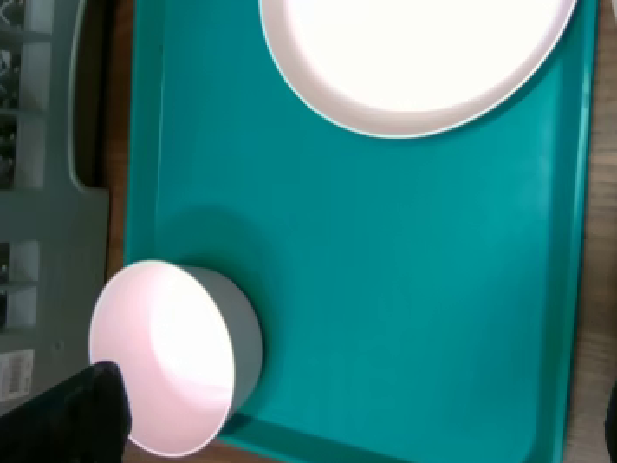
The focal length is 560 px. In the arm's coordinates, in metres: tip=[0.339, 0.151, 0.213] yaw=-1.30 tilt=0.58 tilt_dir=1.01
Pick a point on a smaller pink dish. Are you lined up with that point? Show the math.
Smaller pink dish: pixel (174, 319)
Where the gripper would land: (534, 253)
Offset right in the image ≈ -0.235 m
Offset up in the image ≈ -0.059 m
Image right, in the arm's axes = (cos(yaw), sin(yaw)) = (cos(-1.30), sin(-1.30)) = (0.267, -0.964)
Image up, in the arm's axes = (-sin(yaw), cos(yaw)) = (0.964, 0.267)
Move = offset right · image right + offset up · image up = -0.235 · (0.267, -0.964) + (-0.059) · (0.964, 0.267) = (-0.120, 0.211) m
New position = tip + move = (0.339, 0.151) + (-0.120, 0.211) = (0.219, 0.362) m
Distance to move = √((-0.120)² + 0.211²) = 0.243 m
Lined up (within 0.02 m)? 0.243 ≥ 0.02, so no
